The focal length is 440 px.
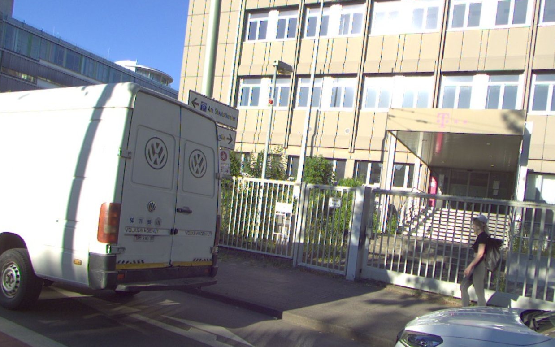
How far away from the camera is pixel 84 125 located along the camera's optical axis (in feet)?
16.0

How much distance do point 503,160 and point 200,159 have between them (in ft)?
75.3

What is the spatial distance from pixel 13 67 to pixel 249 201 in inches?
2521

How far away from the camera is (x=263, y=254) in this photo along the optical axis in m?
11.2

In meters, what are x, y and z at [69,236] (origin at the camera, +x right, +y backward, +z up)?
(-2.16, -4.63, -0.63)

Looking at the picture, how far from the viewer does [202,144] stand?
5.70 meters

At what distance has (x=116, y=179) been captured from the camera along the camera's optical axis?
14.9ft

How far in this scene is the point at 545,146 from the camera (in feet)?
75.6

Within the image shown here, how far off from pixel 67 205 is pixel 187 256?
1.46 metres

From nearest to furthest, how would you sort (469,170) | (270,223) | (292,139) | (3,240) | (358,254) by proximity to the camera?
(3,240) < (358,254) < (270,223) < (469,170) < (292,139)

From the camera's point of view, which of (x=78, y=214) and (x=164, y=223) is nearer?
(x=78, y=214)

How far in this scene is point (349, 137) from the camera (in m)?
28.1

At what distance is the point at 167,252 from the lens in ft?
16.8

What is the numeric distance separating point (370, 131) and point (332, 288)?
20.3 m

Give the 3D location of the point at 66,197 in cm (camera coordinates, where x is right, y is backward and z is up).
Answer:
(-224, -475, -25)

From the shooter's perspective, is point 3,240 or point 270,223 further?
point 270,223

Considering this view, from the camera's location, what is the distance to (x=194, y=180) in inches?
218

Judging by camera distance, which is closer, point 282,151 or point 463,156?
point 463,156

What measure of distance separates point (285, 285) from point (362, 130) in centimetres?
2081

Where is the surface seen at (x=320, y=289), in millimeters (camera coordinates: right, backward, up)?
(827, -8320, -2142)

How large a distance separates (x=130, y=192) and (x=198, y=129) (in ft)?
4.44

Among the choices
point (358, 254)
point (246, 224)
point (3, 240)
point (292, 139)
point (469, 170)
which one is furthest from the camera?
point (292, 139)

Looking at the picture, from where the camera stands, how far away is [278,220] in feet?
42.2
